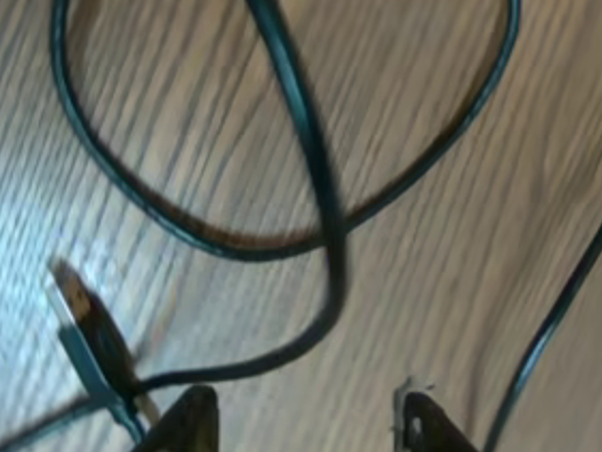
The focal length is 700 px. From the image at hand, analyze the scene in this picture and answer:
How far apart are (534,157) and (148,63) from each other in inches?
5.88

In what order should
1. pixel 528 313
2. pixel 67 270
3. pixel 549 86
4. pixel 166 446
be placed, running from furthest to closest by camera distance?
pixel 528 313 > pixel 549 86 > pixel 67 270 > pixel 166 446

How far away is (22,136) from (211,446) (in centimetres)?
13.7

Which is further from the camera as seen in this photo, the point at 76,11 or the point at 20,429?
the point at 20,429

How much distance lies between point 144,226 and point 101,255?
16 mm

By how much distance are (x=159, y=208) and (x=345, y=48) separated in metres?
0.08

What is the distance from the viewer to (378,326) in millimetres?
263

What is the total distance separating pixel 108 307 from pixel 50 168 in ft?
0.16

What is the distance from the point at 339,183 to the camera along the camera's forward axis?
0.782ft

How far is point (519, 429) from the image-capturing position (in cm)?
30.7

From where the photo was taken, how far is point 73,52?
0.643 ft

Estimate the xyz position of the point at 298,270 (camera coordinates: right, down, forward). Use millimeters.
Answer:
(-1, 15, 244)

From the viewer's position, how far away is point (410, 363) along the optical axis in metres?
0.27

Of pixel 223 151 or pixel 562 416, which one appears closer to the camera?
pixel 223 151

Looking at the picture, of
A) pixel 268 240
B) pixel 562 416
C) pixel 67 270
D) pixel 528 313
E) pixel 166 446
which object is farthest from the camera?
pixel 562 416

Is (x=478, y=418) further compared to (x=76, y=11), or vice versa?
(x=478, y=418)

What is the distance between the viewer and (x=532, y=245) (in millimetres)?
278

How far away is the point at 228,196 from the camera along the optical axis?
226mm

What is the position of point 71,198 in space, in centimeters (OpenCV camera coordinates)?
(-6.8, -0.9, 20.9)

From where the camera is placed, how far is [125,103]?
0.21 metres

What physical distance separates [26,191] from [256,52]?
8.0 centimetres

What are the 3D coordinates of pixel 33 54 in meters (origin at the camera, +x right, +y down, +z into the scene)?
(-0.075, -0.048, 0.193)

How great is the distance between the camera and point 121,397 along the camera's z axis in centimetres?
23.4
